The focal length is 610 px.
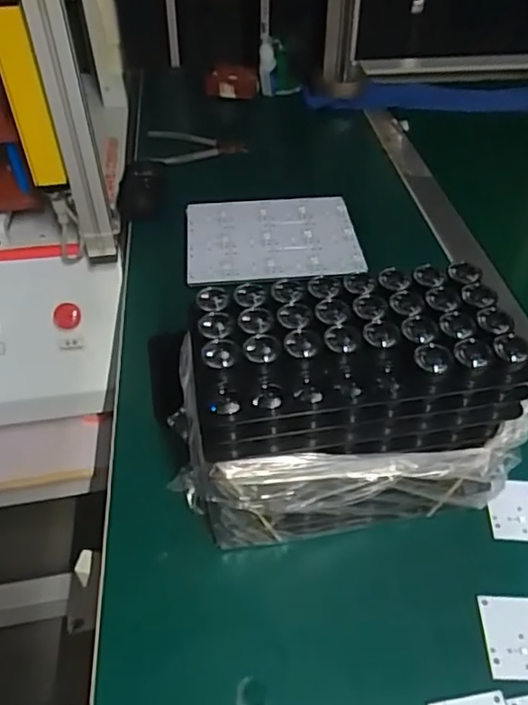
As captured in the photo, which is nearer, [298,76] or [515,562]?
[515,562]

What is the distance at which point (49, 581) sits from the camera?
3.294ft

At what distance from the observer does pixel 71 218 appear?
649 mm

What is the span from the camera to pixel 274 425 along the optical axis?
1.108 feet

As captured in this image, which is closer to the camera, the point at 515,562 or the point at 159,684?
the point at 159,684

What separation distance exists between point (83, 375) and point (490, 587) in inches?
19.05

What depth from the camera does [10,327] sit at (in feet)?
2.284

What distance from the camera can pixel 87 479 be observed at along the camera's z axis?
0.759 metres

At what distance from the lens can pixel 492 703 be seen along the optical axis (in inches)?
13.95

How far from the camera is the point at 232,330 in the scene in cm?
35.9

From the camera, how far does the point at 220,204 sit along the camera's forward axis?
2.228ft

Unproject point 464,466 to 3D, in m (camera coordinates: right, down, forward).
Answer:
(0.126, 0.071, 0.384)

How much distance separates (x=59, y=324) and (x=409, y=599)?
479 millimetres

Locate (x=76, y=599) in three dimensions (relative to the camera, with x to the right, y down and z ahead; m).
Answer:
(-0.294, 0.385, 0.997)

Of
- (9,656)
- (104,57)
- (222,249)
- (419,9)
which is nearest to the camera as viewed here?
(222,249)

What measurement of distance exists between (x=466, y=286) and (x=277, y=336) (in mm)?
128

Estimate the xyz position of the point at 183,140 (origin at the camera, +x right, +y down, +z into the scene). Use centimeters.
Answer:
(-11.3, -29.9, 84.0)

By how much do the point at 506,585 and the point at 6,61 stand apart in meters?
0.573

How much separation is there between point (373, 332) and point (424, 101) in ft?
2.367

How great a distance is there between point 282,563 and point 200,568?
5.6 cm

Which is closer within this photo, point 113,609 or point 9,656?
point 113,609

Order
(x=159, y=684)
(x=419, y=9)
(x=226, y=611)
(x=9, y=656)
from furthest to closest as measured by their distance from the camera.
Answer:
(x=419, y=9) → (x=9, y=656) → (x=226, y=611) → (x=159, y=684)

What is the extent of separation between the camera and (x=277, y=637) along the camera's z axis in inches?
15.33
